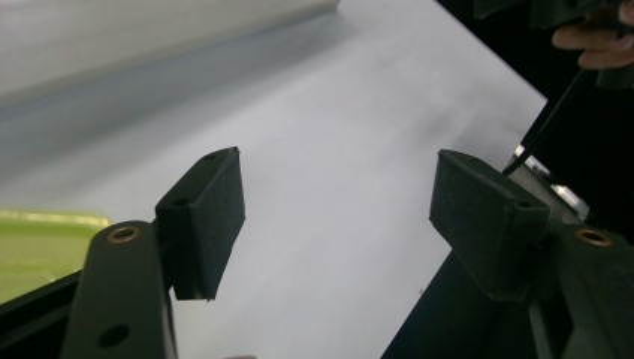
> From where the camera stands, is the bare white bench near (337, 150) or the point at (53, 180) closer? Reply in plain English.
From the camera's viewpoint, the closer of the bare white bench near (337, 150) and the point at (53, 180) is the point at (53, 180).
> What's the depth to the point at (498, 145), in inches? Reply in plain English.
The camera is separated from the point at (498, 145) by 14.9 inches.
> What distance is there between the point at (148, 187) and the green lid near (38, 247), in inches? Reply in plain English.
The real-world distance between the point at (148, 187) and the green lid near (38, 247) is approximately 3.1 inches.
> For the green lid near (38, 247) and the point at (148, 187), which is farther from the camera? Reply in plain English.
When the green lid near (38, 247) and the point at (148, 187) are compared by camera distance, the farther is the point at (148, 187).
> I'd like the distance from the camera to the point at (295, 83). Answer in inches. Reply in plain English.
The z-distance from the camera to the point at (295, 83) is 11.9 inches.
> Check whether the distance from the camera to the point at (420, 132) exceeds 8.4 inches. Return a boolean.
True
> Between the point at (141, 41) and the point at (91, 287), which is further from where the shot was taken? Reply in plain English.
From the camera's viewpoint, the farther of the point at (91, 287) and the point at (141, 41) is the point at (141, 41).
